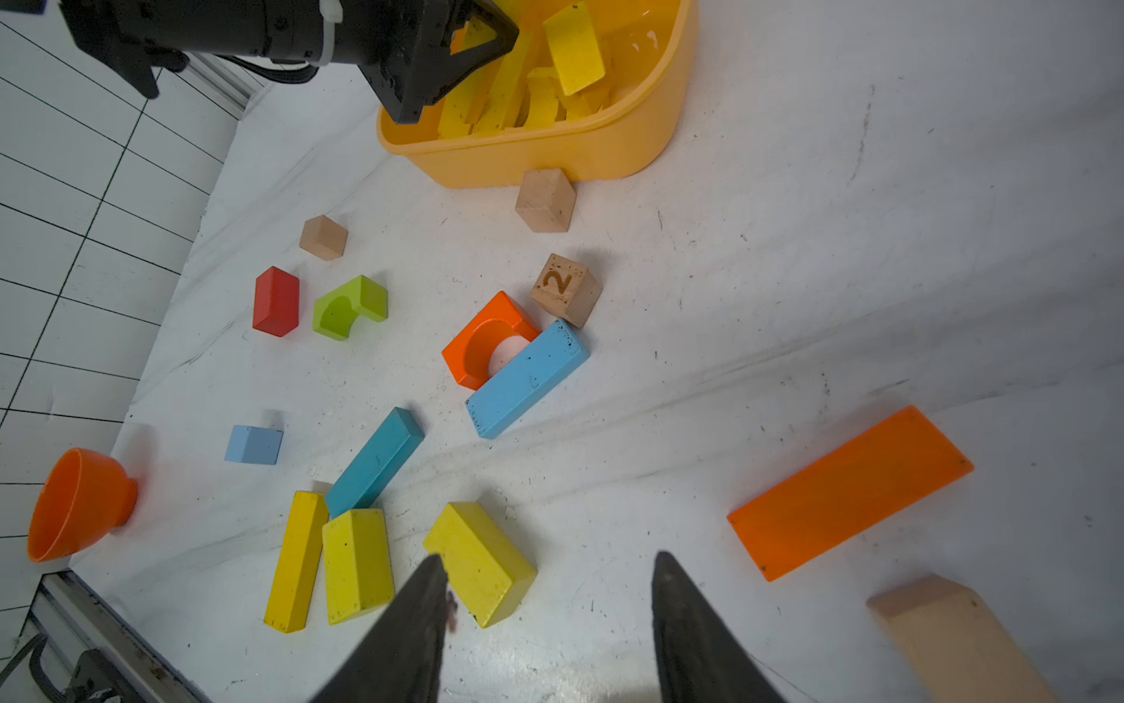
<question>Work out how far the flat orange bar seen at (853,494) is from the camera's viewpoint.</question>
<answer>16.8cm.</answer>
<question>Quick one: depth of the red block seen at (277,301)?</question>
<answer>40.3cm from the camera.</answer>
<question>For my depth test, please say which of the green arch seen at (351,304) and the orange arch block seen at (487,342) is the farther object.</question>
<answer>Farther: the green arch</answer>
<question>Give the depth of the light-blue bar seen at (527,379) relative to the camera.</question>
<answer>About 25.2cm from the camera.</answer>
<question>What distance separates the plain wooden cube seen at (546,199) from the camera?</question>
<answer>Approximately 26.8cm.</answer>
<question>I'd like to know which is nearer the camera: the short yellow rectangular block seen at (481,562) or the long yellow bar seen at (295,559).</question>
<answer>The short yellow rectangular block is closer to the camera.</answer>
